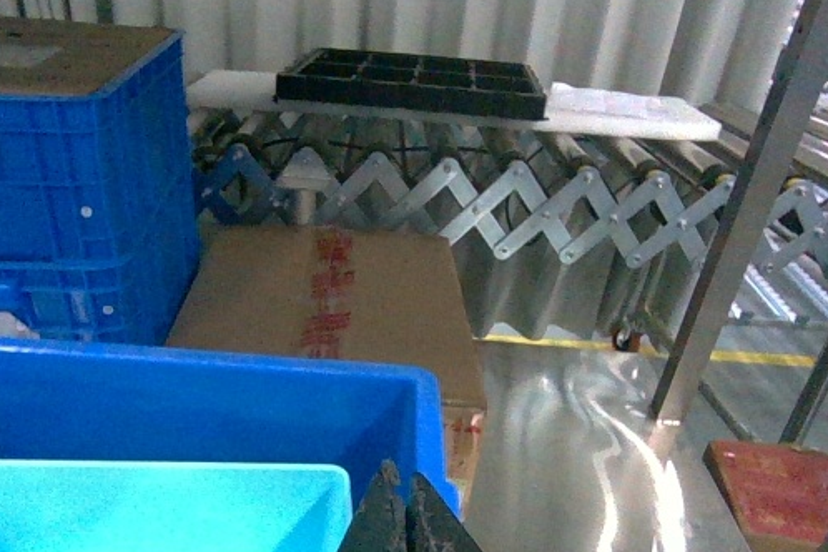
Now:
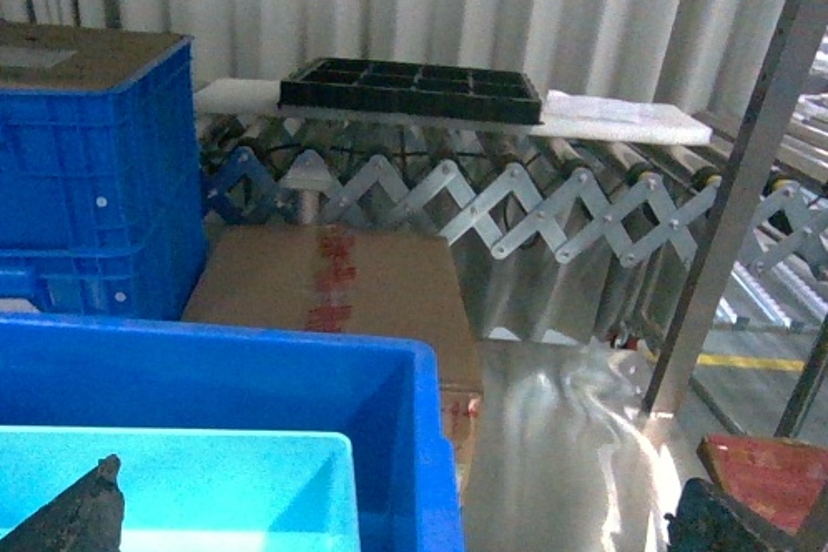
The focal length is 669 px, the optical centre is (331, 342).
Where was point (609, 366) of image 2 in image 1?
[611, 370]
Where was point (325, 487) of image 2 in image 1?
[322, 520]
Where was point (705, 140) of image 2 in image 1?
[714, 136]
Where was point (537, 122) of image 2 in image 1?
[542, 117]
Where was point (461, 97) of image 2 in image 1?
[463, 91]
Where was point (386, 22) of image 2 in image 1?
[385, 11]
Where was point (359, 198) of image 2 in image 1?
[358, 197]
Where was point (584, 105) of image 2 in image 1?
[589, 99]
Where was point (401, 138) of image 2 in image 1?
[401, 132]
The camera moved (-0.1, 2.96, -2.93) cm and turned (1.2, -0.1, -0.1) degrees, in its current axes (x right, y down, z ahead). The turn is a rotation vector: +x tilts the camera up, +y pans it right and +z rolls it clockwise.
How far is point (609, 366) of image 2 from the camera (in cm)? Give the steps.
Match in image 1: (611, 370)
Lens distortion: small
With the camera's turn undone = (611, 370) rotated by (-1.2, 0.1, 0.1) degrees = (613, 385)
Shift in y = 385 - 366 = 19 px
Pixels from centre = 385 - 342 = 43 px
Depth = (focal length * move down - pixels from centre * move ahead) / shift = (669 * 2.96 - 43 * (-2.93)) / 19 = (1980.24 - (-125.99)) / 19 = 2106.23 / 19 = 110.9 cm
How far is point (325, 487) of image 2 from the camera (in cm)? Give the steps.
Match in image 1: (322, 520)
Lens distortion: small
With the camera's turn undone = (322, 520) rotated by (-1.2, 0.1, 0.1) degrees = (323, 535)
Shift in y = 535 - 487 = 48 px
Pixels from centre = 535 - 342 = 193 px
Depth = (focal length * move down - pixels from centre * move ahead) / shift = (669 * 2.96 - 193 * (-2.93)) / 48 = (1980.24 - (-565.49)) / 48 = 2545.73 / 48 = 53.0 cm
